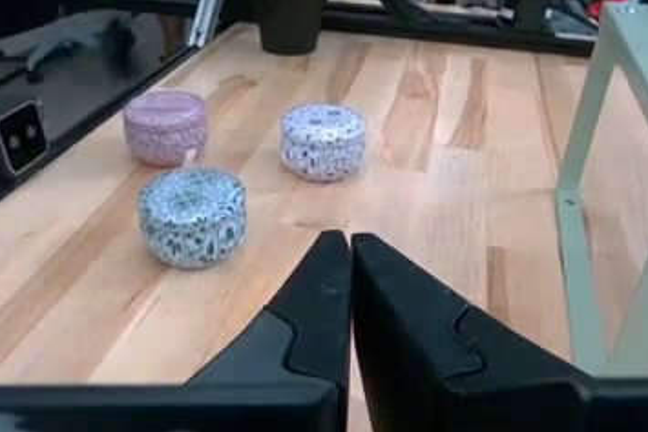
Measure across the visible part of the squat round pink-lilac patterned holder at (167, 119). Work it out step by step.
Actual size: about 5.9 cm
Edge pixels: (125, 129), (207, 129)
Apparent size = 207 - 125 = 82 px
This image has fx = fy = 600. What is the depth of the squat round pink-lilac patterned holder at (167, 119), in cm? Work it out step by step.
Depth = focal length * actual size / apparent size = 600 * 5.9 / 82 = 43.2 cm
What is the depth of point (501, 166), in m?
0.465
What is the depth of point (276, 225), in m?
0.391
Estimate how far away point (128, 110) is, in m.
0.441
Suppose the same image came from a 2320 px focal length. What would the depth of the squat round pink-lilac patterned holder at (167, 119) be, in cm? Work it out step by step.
Depth = focal length * actual size / apparent size = 2320 * 5.9 / 82 = 166.9 cm
